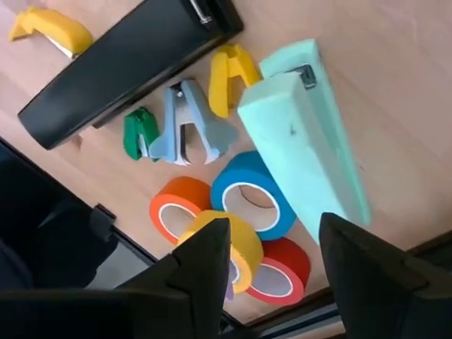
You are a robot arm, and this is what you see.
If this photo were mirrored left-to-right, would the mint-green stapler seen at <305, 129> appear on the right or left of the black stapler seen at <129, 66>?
left

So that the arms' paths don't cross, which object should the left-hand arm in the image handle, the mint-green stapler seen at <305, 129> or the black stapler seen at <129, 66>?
the black stapler

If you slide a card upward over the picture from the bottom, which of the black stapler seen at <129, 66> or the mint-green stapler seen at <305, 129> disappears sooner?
the mint-green stapler

